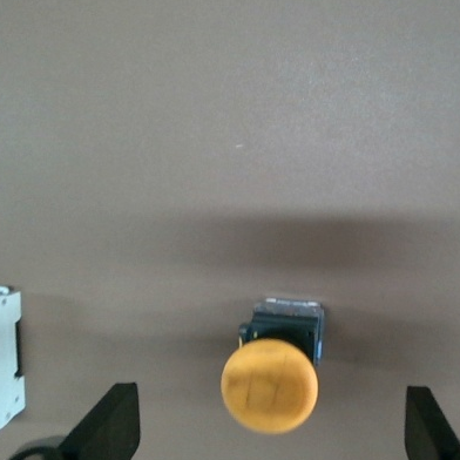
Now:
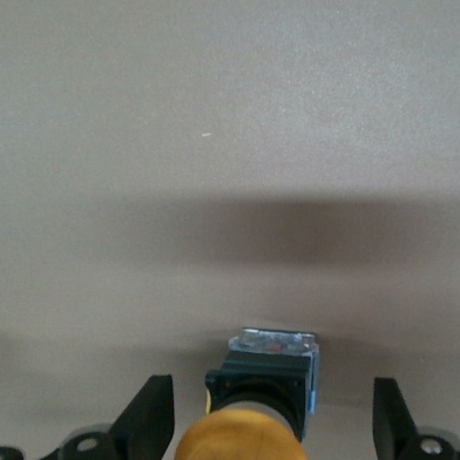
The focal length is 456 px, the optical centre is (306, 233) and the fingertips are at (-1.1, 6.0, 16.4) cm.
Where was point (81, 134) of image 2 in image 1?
[141, 143]
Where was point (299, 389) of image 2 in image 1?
[310, 337]
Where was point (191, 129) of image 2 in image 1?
[227, 142]
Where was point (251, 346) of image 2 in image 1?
[272, 310]
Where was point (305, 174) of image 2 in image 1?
[315, 177]
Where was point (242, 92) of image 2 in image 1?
[267, 113]
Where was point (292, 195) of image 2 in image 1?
[305, 194]
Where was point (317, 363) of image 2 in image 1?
[323, 323]
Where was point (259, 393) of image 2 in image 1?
[280, 335]
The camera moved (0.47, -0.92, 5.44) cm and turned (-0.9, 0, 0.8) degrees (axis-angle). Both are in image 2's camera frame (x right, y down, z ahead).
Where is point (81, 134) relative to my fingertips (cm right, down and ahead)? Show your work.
In image 1: (141, 143)
Lens distortion: small
Corrected for the turn = (141, 143) rotated by (0.9, 0, -0.8) degrees = (139, 138)
Shift in x = 139 - 81 = 58 px
Pixels from centre = 139 - 306 = -167 px
Depth = (focal length * move right - pixels from centre * move ahead) / shift = (456 * 0.47 - (-167) * 5.44) / 58 = (214.32 - (-908.48)) / 58 = 1122.8 / 58 = 19.4 cm
Right of the camera = (x - centre x) * depth / focal length = (81 - 306) * 19.4 / 456 = -9.6 cm
Down from the camera = (y - centre y) * depth / focal length = (134 - 233) * 19.4 / 456 = -4.2 cm
From the fingertips = (right, down, depth) - fingertips = (-9.6, -4.2, 19.4) - (-1.1, 6.0, 16.4) = (-8.5, -10.2, 3.0) cm
Between the fingers? no
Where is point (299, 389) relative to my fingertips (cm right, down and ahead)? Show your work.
In image 1: (310, 337)
Lens distortion: small
Corrected for the turn = (310, 337) rotated by (0.9, 0, -0.8) degrees = (311, 329)
Shift in y = 329 - 389 = -60 px
Pixels from centre = 329 - 233 = 96 px
Depth = (focal length * move down - pixels from centre * move ahead) / shift = (456 * (-0.92) - 96 * 5.44) / (-60) = (-419.52 - 522.24) / (-60) = -941.76 / (-60) = 15.7 cm
Right of the camera = (x - centre x) * depth / focal length = (299 - 306) * 15.7 / 456 = -0.2 cm
Down from the camera = (y - centre y) * depth / focal length = (389 - 233) * 15.7 / 456 = 5.4 cm
From the fingertips = (right, down, depth) - fingertips = (-0.2, 5.4, 15.7) - (-1.1, 6.0, 16.4) = (0.9, -0.6, -0.7) cm
Between the fingers? yes
